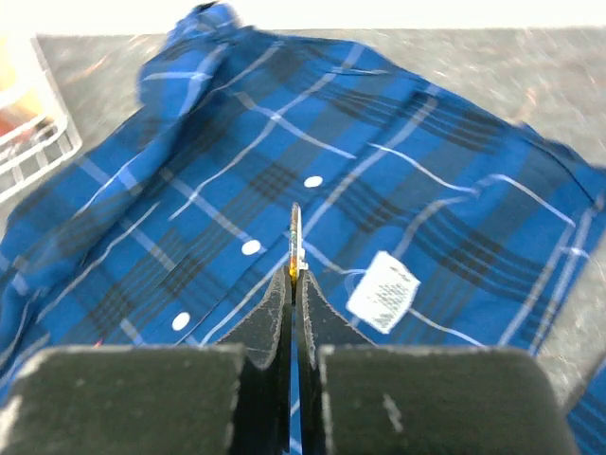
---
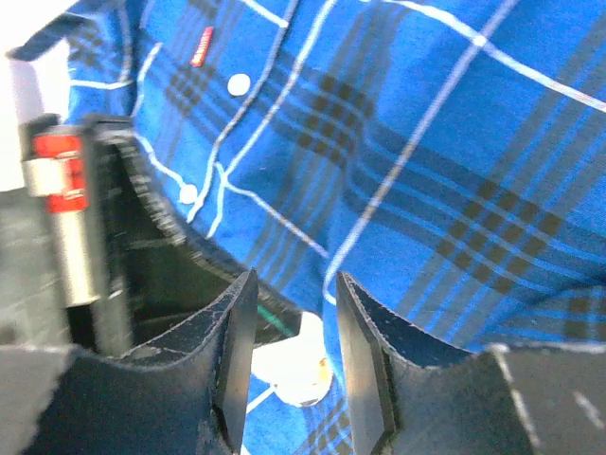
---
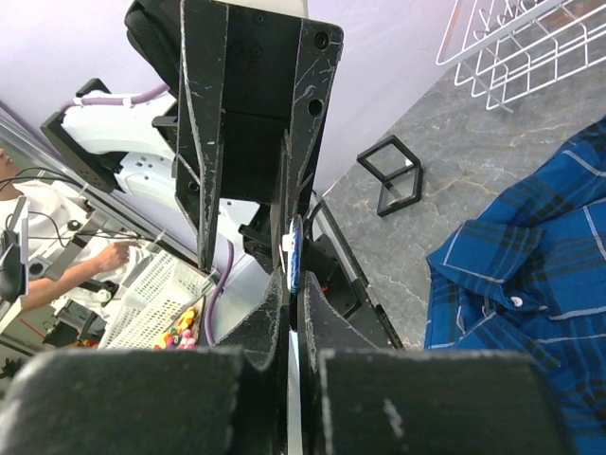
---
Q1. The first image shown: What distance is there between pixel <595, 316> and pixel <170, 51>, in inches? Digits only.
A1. 18.6

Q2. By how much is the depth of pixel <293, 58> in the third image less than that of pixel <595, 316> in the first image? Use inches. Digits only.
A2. 2.9

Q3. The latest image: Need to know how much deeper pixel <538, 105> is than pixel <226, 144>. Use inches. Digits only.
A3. 9.7

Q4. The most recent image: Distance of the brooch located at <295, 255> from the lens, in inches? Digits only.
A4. 5.1

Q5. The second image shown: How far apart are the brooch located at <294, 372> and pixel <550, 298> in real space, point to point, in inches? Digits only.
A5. 5.2

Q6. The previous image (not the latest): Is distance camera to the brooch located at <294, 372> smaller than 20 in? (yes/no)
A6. yes

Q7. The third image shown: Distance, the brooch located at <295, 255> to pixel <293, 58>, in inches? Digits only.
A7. 4.3

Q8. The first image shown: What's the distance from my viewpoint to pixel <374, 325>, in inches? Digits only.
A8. 10.6

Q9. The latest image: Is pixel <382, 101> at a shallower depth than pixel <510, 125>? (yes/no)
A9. no

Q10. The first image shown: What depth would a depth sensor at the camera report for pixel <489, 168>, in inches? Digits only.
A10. 11.5

